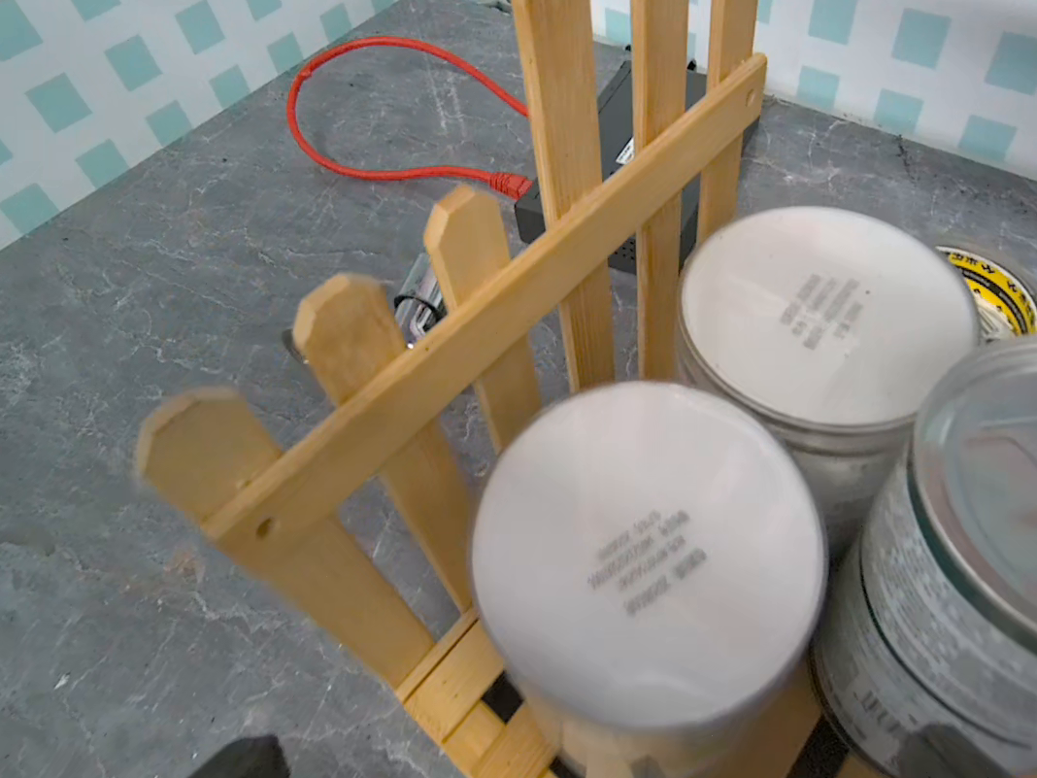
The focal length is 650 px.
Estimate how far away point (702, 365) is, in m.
0.187
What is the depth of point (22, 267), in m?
0.428
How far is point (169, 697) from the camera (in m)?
0.265
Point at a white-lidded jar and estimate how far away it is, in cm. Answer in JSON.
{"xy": [646, 564], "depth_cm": 15.3}
